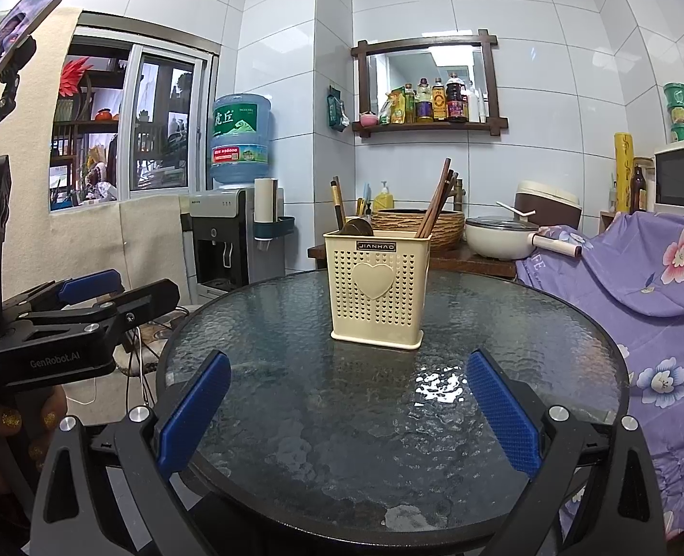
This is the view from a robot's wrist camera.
how much further back is pixel (285, 199) compared to pixel (125, 133)
Answer:
428 mm
how much further back is pixel (269, 18) compared to pixel (323, 496)
Answer:
880 mm
how much further back is pixel (582, 213) compared to pixel (427, 340)
Answer:
602 mm
Give me the range from the camera to pixel (241, 57).
Answer:
1197 mm
